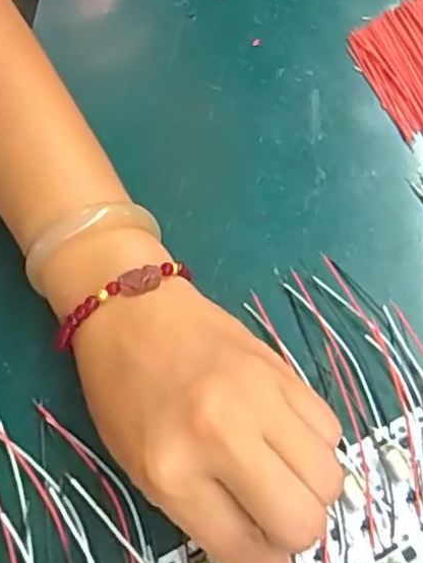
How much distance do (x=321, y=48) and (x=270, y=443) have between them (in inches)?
9.92

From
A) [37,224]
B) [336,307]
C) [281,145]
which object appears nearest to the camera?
[37,224]

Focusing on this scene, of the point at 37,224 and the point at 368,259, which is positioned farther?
the point at 368,259

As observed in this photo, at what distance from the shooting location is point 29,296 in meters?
0.302

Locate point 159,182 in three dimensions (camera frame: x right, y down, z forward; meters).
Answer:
(-0.029, -0.057, 0.332)

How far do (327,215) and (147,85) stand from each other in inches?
5.39

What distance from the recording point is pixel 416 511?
268mm

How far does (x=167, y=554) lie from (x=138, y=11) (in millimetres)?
311

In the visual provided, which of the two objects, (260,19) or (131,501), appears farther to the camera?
(260,19)

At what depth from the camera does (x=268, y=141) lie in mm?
337

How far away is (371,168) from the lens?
0.325m

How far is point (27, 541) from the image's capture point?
0.278 m

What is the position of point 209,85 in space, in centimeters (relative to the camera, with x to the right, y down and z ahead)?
(-0.1, -12.1, 35.3)

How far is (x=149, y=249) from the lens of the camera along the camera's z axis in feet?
0.899

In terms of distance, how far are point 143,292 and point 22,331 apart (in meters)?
0.079

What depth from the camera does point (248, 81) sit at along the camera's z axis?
13.89 inches

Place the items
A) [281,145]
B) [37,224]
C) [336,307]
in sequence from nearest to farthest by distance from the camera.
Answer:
[37,224] < [336,307] < [281,145]

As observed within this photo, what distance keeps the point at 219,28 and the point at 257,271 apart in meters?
0.169

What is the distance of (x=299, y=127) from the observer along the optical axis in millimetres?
337

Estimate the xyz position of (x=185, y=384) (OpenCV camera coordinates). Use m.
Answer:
(-0.008, 0.034, 0.221)

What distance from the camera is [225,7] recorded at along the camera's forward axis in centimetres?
37.4

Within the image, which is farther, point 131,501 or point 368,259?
point 368,259
